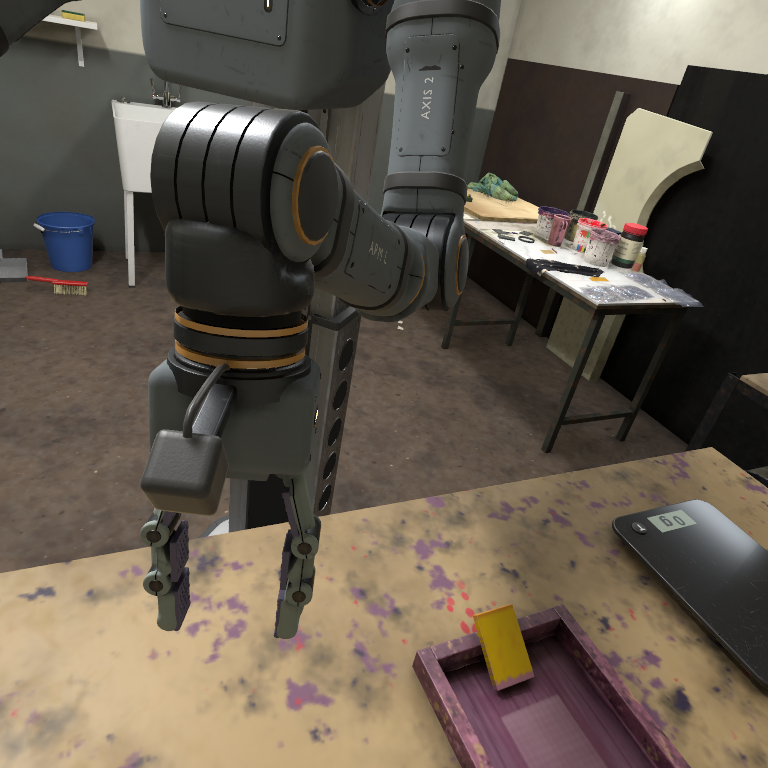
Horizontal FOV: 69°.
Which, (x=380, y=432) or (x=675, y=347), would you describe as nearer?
(x=380, y=432)

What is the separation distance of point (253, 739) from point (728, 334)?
102.20 inches

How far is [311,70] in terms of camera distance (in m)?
0.588

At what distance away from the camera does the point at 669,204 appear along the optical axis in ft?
8.621

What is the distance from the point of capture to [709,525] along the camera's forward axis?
68.0 centimetres

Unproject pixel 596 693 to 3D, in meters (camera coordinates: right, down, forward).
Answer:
(0.183, 0.266, 0.483)

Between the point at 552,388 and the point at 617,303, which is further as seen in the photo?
the point at 552,388

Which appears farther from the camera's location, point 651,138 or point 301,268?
point 651,138

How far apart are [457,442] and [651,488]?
1586 mm

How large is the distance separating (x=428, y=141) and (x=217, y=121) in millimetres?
342

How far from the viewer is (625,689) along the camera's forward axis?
1.537 ft

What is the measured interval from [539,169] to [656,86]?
33.07 inches

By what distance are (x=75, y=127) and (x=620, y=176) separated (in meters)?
2.887

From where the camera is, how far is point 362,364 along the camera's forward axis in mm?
2772

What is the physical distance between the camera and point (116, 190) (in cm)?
330.8

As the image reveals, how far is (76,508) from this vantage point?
1.706 metres

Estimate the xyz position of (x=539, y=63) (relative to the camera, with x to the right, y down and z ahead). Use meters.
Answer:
(0.925, -1.907, 3.342)

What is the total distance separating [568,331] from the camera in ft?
10.313

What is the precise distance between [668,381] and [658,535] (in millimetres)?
2313

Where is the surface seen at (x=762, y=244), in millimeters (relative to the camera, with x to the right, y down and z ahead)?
(1525, -562, 2263)

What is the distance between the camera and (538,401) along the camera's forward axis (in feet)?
9.016

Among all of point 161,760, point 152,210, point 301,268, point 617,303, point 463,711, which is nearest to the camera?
point 301,268

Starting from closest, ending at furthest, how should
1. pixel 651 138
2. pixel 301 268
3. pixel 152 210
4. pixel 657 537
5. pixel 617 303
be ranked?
pixel 301 268, pixel 657 537, pixel 617 303, pixel 651 138, pixel 152 210
